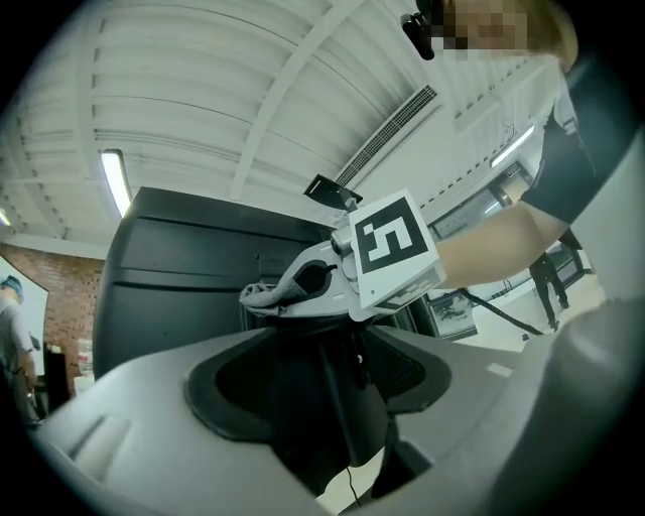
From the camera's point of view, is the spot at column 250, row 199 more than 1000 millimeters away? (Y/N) Y
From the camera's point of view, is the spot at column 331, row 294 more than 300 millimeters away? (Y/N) N
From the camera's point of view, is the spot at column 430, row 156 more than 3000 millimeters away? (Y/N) N
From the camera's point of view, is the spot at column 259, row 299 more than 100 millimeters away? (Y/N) Y
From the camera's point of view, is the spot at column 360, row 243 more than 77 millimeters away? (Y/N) Y
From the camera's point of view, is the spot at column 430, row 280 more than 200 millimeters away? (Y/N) N
